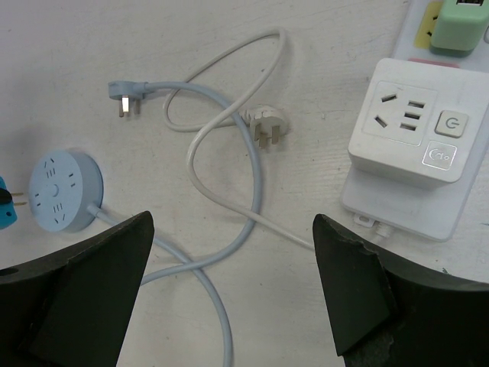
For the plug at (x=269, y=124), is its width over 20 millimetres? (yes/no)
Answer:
Yes.
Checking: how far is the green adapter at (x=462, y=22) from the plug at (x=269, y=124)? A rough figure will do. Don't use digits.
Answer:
One hundred forty-six millimetres.
